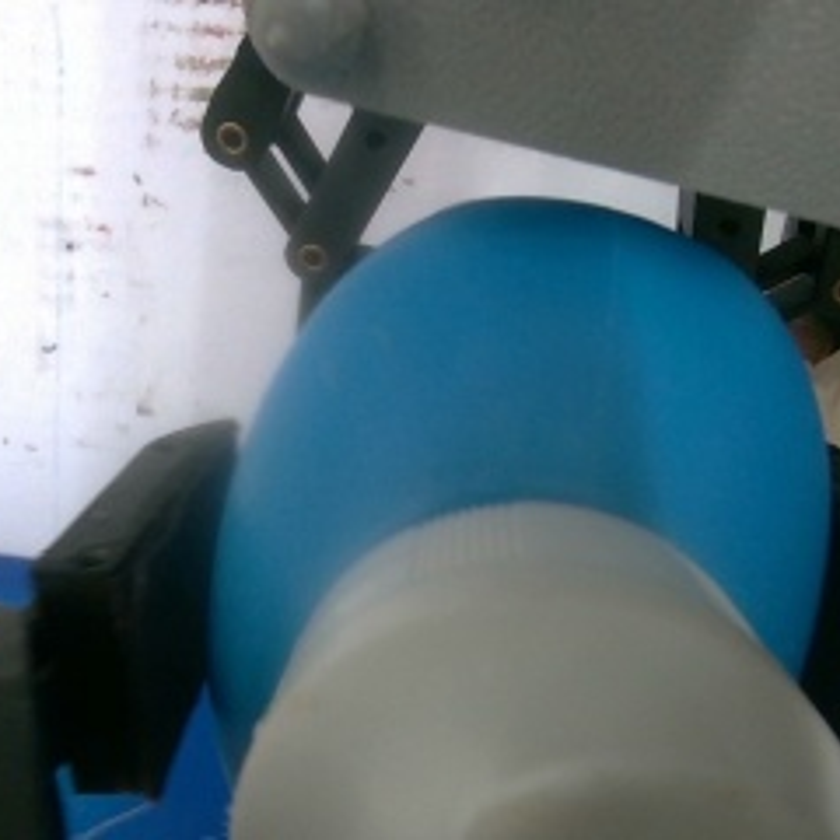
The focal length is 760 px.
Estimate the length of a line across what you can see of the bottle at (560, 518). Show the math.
True span ~ 6.8 cm
Opposite edges: (224, 522), (822, 516)
Span in the image = sqrt((822 - 224)**2 + (522 - 516)**2) = 598 px
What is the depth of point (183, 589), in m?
0.086
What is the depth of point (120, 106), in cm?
30.8
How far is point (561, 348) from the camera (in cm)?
7.8
